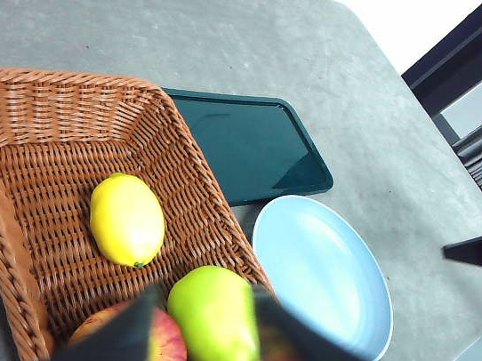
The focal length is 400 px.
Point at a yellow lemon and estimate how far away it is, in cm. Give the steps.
Pixel: (126, 220)
Edge pixels: (128, 174), (128, 266)
Span in pixels = 266 − 174 = 92 px
Physical span ≈ 7.3 cm
Depth = focal length × physical span / span in pixels = 400 × 7.3 / 92 = 31.7 cm
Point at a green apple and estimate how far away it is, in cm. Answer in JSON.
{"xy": [216, 323], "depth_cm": 27.5}
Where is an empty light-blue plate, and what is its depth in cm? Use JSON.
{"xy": [323, 275], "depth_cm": 47.6}
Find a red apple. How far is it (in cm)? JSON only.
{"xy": [163, 355], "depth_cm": 24.4}
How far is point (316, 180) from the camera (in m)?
0.56
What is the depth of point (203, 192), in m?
0.36
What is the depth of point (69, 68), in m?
0.43
